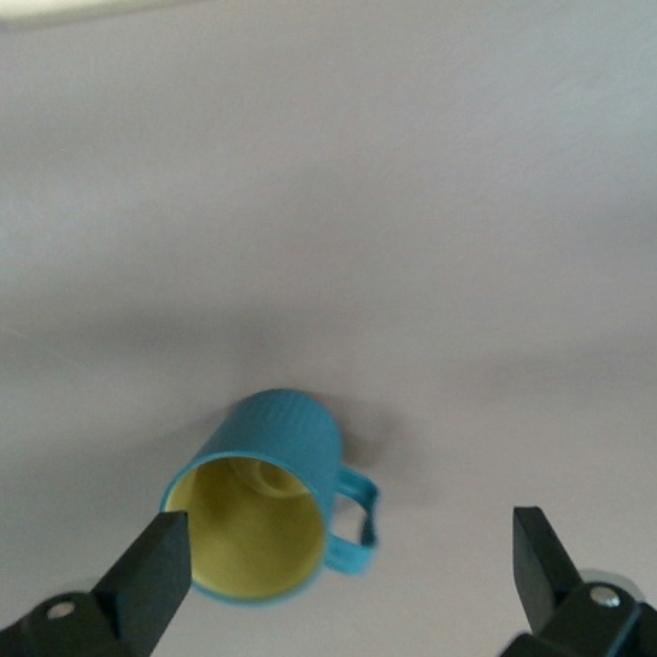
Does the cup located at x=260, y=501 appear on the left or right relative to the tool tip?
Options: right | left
left
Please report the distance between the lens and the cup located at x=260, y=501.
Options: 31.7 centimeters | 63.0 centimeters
31.7 centimeters
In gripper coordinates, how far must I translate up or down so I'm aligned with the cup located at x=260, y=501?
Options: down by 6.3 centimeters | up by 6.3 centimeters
down by 6.3 centimeters
